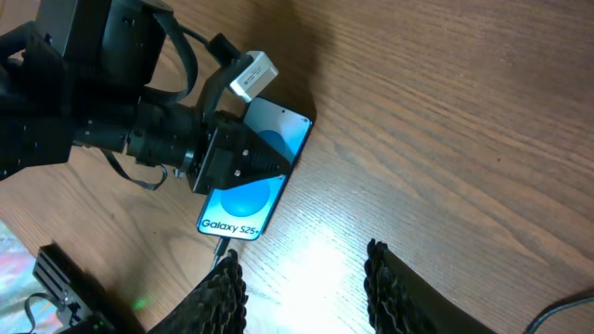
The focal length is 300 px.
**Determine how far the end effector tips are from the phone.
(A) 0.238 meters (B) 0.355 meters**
(A) 0.238 meters

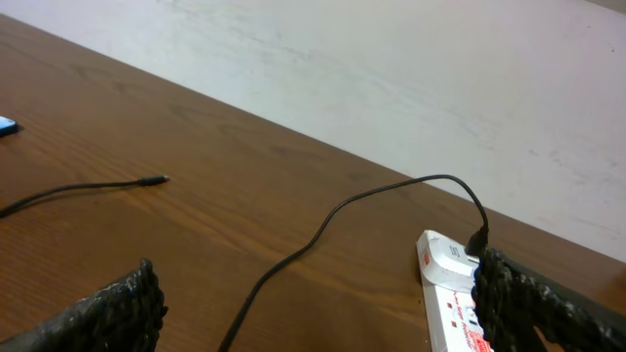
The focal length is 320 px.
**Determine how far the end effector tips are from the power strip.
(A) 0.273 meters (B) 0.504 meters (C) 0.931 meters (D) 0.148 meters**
(A) 0.273 meters

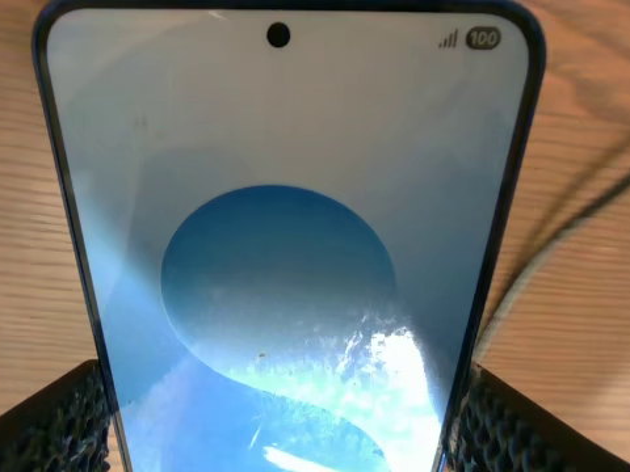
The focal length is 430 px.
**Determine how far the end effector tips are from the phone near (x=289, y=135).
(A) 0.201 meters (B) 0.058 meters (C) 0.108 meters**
(B) 0.058 meters

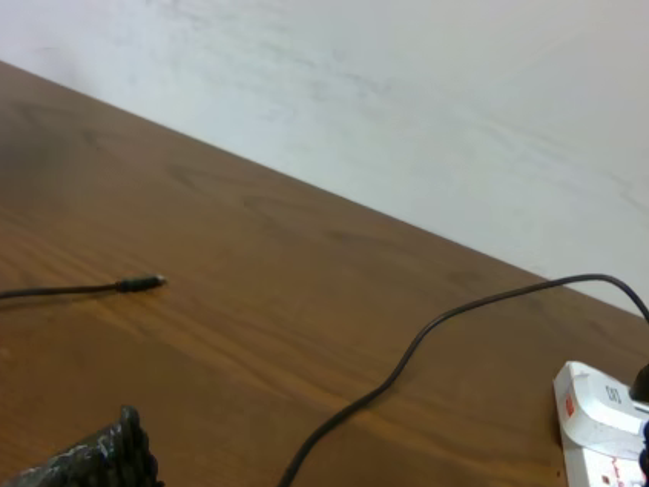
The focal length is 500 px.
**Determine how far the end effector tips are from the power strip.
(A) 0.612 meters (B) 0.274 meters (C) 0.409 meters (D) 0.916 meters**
(B) 0.274 meters

